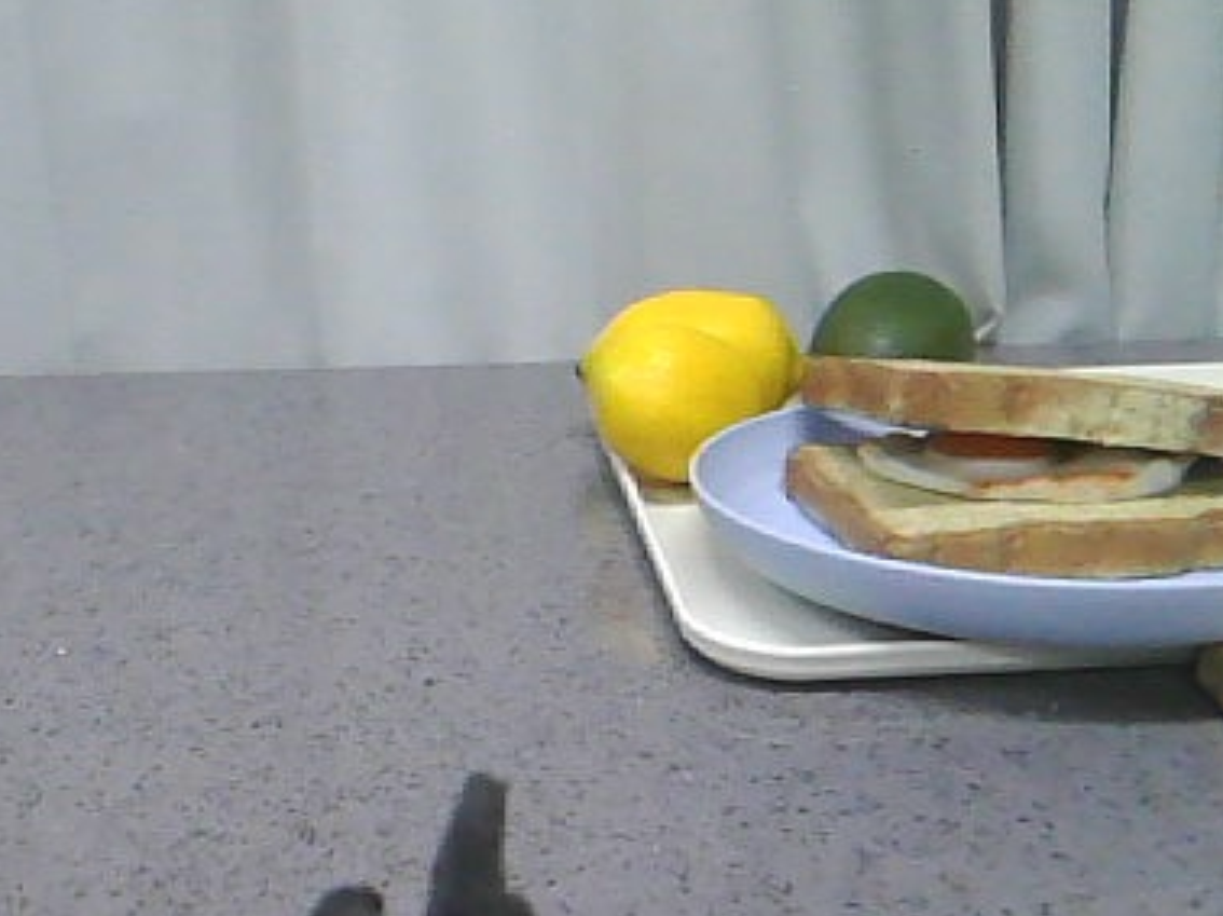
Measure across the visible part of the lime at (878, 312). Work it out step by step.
Real size ≈ 5.6 cm
Edges: (827, 311), (970, 316)
Size in the image = √((970 − 827)² + (316 − 311)²) = 143 px
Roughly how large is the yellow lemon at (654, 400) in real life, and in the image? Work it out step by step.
Real size ≈ 5.8 cm
Edges: (605, 444), (722, 341)
Size in the image = √((722 − 605)² + (444 − 341)²) = 156 px
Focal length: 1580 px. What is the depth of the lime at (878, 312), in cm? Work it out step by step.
Depth = focal length × real size / size in the image = 1580 × 5.6 / 143 = 61.9 cm
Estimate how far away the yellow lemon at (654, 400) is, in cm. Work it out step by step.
Depth = focal length × real size / size in the image = 1580 × 5.8 / 156 = 58.7 cm
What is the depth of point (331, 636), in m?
0.524
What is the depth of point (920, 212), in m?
0.779
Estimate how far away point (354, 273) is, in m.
0.783
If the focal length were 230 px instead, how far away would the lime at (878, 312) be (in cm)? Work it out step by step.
Depth = focal length × real size / size in the image = 230 × 5.6 / 143 = 9.0 cm
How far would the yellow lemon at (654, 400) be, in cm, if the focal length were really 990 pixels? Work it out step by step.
Depth = focal length × real size / size in the image = 990 × 5.8 / 156 = 36.8 cm
